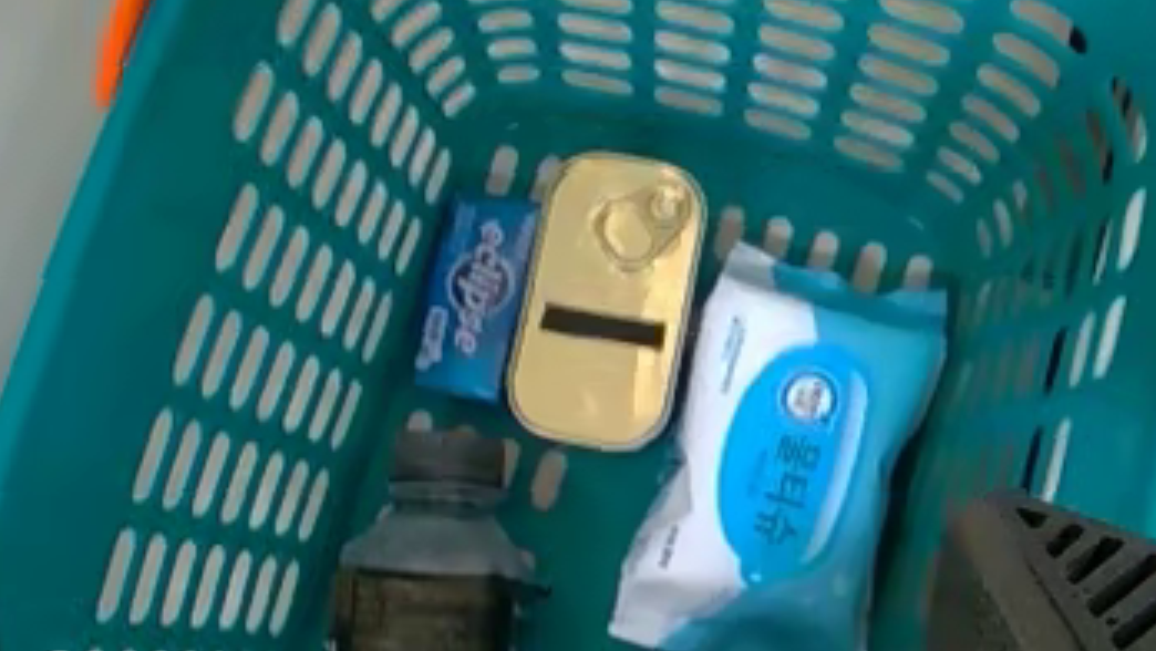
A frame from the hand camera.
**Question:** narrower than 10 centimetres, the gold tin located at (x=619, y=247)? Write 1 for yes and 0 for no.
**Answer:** 1

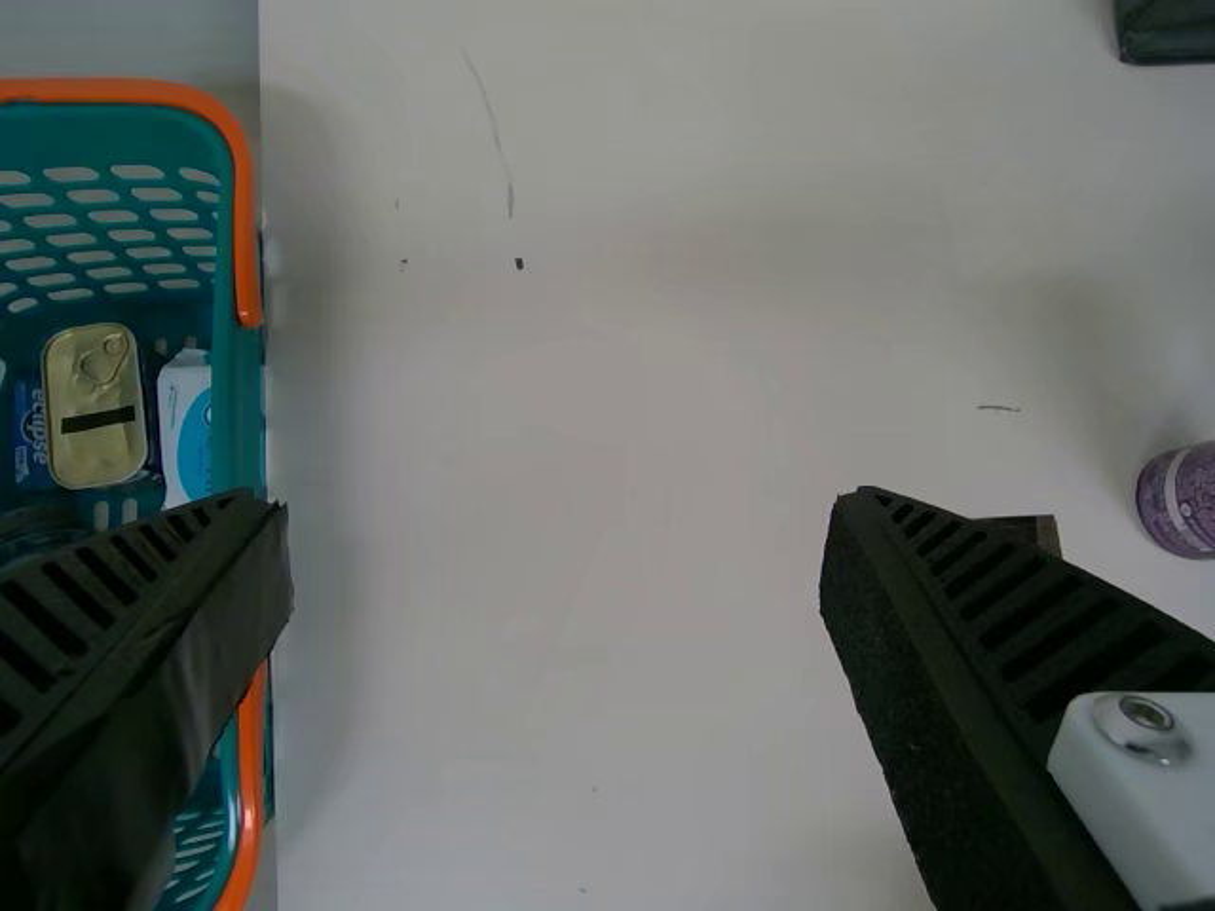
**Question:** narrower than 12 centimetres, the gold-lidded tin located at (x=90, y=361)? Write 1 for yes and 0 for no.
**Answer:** 1

